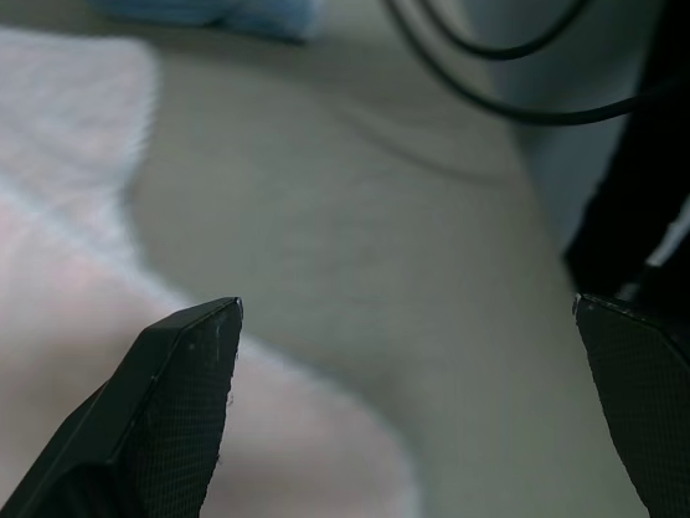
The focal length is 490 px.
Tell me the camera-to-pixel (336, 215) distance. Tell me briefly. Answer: Pixel (336, 215) sits about 23.4 centimeters away.
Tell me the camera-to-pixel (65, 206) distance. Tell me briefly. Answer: Pixel (65, 206) sits about 21.2 centimeters away.
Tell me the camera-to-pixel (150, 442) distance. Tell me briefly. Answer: Pixel (150, 442) sits about 6.2 centimeters away.
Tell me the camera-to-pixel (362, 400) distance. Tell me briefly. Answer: Pixel (362, 400) sits about 17.1 centimeters away.
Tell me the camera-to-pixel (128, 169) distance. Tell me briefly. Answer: Pixel (128, 169) sits about 23.6 centimeters away.
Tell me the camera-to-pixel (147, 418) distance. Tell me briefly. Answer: Pixel (147, 418) sits about 6.2 centimeters away.
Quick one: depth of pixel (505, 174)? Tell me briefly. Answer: About 27.1 centimeters.
